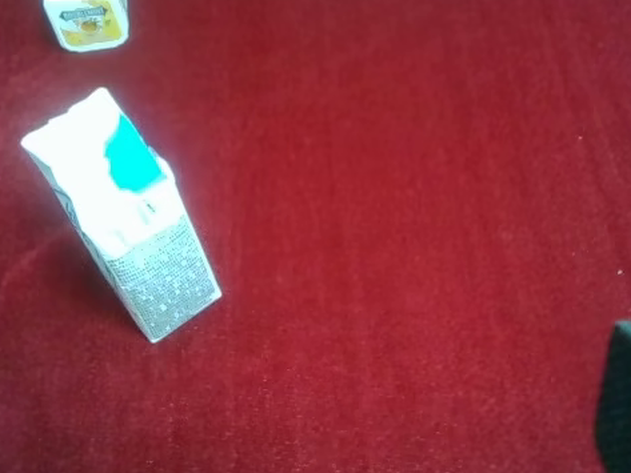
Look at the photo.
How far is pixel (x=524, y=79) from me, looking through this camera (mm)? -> 468
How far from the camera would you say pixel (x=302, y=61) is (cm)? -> 48.9
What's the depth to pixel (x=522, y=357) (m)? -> 0.381
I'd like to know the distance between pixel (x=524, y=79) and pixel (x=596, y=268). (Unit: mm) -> 126
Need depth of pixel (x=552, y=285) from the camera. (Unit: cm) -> 39.8
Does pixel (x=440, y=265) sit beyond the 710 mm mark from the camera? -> No.
